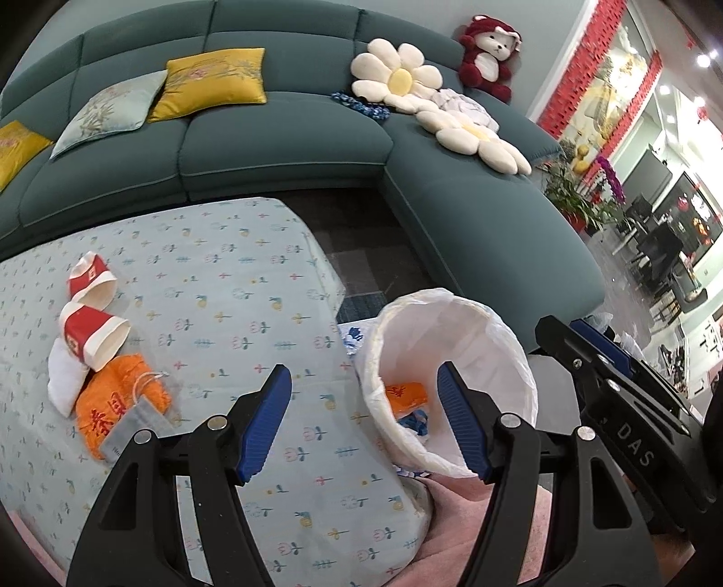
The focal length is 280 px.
Operator: please estimate depth for the surface at column 147, row 207
Reply in plain English.
Robot: I'd say 65.0 cm.
Operator: Tell me the distance from the viewpoint to the orange packet at pixel column 406, row 396. Reply in plain English.
Robot: 48.7 cm.
Operator: Where in the image do you see a white-lined trash bin, and how far from the camera (in centimetres)?
Robot: column 492, row 334, 38.4 cm
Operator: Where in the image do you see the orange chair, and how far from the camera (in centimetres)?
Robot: This image doesn't seem to have an orange chair in it.
Operator: Depth reading at the patterned table cloth at pixel column 216, row 288? Reply in plain English.
Robot: Roughly 32.5 cm from the viewpoint.
